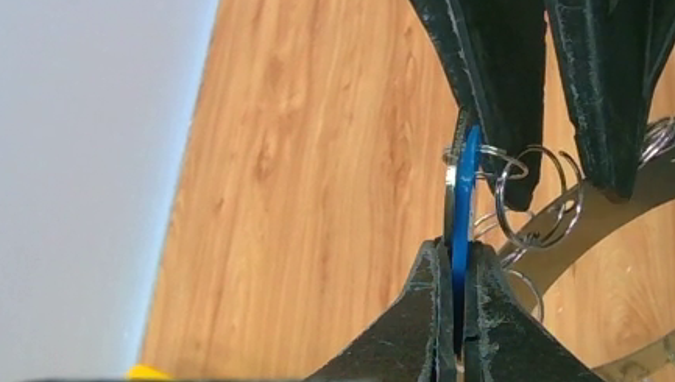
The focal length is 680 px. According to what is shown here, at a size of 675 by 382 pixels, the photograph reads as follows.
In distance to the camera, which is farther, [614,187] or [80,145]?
[80,145]

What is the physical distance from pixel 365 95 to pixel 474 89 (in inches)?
20.44

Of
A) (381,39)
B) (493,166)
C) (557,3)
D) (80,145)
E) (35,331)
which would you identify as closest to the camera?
(557,3)

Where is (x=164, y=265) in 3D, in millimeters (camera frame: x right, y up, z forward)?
(-186, -83, 798)

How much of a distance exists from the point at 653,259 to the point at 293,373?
323 millimetres

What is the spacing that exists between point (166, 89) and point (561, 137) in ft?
1.84

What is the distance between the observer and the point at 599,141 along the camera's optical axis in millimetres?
126

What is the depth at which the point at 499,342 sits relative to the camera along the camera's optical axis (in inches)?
3.60

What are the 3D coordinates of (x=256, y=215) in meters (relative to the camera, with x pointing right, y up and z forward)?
(-0.078, -0.025, 0.710)

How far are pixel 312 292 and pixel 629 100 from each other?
1.646 feet

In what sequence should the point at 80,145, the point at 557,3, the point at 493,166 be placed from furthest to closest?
1. the point at 80,145
2. the point at 493,166
3. the point at 557,3

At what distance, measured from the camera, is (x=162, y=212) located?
0.85 meters

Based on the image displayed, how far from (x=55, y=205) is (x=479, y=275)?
717 millimetres

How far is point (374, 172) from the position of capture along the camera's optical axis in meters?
0.61

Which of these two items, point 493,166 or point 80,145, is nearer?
point 493,166

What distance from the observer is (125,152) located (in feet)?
2.73

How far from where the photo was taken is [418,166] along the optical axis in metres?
0.57

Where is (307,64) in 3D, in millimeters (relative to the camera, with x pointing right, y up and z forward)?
(-29, 136, 740)

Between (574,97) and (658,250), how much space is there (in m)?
0.32

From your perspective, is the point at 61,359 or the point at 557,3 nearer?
the point at 557,3

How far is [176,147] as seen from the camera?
0.88 metres

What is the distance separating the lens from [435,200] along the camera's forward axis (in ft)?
1.79

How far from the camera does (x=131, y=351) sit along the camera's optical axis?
0.79 meters
